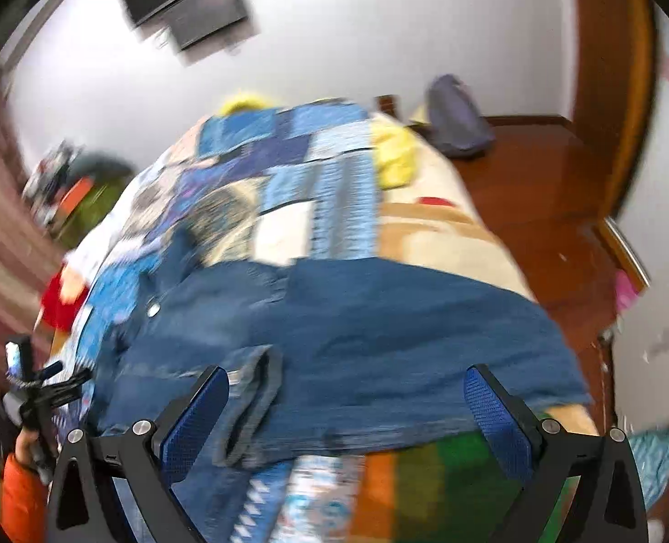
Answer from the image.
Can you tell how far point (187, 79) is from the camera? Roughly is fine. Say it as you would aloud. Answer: Forty-four inches
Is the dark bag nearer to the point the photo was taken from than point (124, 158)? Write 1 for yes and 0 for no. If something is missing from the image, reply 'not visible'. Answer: 1
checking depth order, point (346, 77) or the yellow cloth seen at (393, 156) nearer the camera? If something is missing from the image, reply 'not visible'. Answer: The yellow cloth seen at (393, 156)
